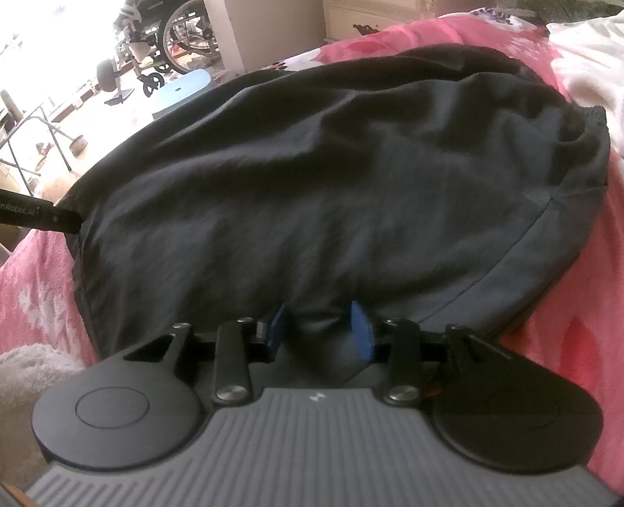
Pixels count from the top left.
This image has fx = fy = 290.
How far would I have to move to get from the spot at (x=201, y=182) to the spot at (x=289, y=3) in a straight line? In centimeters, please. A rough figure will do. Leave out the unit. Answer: 127
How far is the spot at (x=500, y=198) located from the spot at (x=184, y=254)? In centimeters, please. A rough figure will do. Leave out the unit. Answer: 20
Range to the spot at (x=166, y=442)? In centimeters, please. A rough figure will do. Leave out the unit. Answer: 4
